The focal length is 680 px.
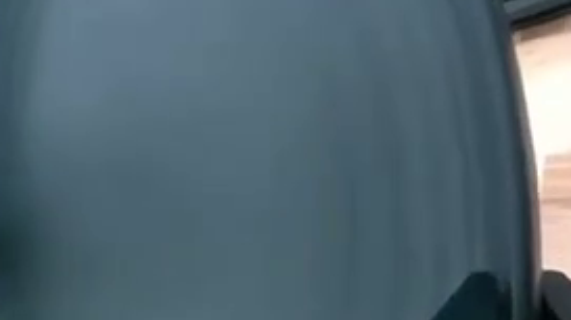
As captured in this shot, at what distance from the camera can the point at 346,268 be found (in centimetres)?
14.2

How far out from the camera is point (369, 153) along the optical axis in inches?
5.36

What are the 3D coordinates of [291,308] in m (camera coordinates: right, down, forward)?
(0.002, 0.033, 0.153)

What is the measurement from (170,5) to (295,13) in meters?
0.040

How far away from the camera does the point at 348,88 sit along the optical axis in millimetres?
138

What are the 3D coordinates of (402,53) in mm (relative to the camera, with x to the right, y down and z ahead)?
(22, -19, 123)

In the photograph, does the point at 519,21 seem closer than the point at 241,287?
No

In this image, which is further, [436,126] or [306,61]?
[306,61]

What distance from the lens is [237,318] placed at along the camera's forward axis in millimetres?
165

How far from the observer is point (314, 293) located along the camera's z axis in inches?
5.85

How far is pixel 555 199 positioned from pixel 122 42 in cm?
20.9

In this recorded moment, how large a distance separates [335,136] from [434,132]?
2.9 cm

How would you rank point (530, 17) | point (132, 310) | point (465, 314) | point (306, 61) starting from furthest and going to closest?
1. point (530, 17)
2. point (132, 310)
3. point (306, 61)
4. point (465, 314)

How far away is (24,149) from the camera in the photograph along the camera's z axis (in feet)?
0.732

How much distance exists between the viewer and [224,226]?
167 mm

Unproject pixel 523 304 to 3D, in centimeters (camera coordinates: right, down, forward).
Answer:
(3.4, 2.1, 9.1)

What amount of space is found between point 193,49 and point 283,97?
2.9cm

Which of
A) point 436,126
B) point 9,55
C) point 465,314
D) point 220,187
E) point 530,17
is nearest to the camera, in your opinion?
point 465,314

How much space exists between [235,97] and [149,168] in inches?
1.40

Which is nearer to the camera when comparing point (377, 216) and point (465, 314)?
point (465, 314)

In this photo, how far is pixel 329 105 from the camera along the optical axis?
143 millimetres

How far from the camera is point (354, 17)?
0.133 m

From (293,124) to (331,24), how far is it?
0.080ft
